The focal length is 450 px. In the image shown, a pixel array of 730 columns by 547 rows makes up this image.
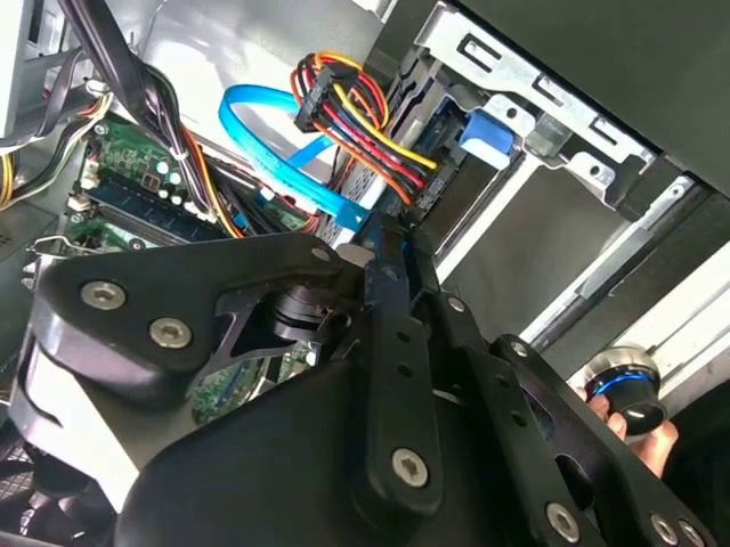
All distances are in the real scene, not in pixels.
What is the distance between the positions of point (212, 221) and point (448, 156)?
193 mm

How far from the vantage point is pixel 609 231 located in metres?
0.163

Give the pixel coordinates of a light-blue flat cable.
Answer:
(285, 172)

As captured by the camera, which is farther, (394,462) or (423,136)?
(423,136)

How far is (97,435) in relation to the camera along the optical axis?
2.50 inches

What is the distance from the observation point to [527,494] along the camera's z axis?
0.068 m

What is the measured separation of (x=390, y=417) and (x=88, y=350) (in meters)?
0.045

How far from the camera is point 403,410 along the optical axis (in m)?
0.072

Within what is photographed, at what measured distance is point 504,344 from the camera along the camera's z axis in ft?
0.390

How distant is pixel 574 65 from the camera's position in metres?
0.119

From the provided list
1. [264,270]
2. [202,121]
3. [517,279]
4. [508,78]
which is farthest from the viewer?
[202,121]

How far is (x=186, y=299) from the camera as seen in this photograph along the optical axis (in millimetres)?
77

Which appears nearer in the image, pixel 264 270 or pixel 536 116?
pixel 264 270

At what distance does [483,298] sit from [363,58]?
0.162 metres

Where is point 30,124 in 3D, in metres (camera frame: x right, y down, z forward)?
(-0.159, -0.070, 0.213)

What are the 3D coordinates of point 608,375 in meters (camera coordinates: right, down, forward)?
(0.214, 0.091, 0.390)

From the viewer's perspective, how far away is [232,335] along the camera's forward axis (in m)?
0.094

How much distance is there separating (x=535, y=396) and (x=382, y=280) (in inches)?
1.82
